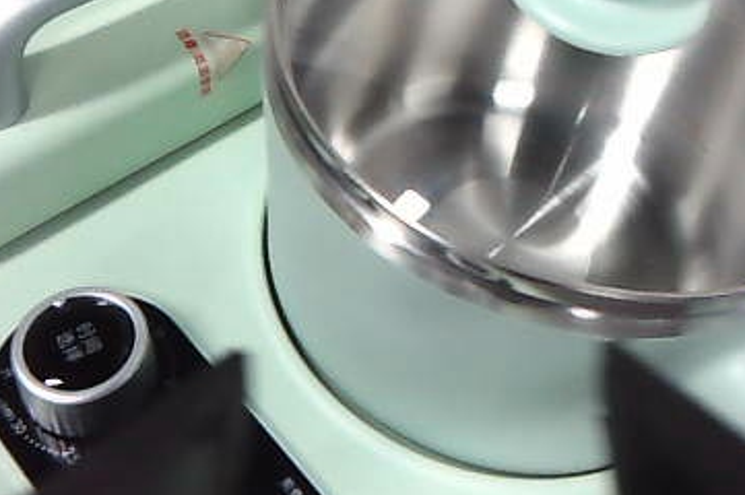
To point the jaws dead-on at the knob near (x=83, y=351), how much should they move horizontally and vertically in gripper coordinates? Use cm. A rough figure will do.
9 centimeters to the left and 6 centimeters down.
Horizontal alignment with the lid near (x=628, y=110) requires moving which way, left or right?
Right.
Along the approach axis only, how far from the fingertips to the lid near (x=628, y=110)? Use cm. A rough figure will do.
14 centimeters.
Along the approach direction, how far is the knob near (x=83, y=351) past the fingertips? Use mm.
97 millimeters.
